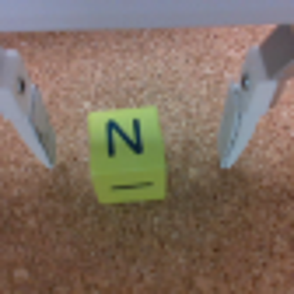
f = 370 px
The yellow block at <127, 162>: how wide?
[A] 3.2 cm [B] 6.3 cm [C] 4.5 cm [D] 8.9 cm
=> [A] 3.2 cm
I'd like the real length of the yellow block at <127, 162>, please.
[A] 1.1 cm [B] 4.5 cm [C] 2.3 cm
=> [B] 4.5 cm
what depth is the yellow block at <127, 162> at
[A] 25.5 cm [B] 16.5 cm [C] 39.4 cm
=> [B] 16.5 cm
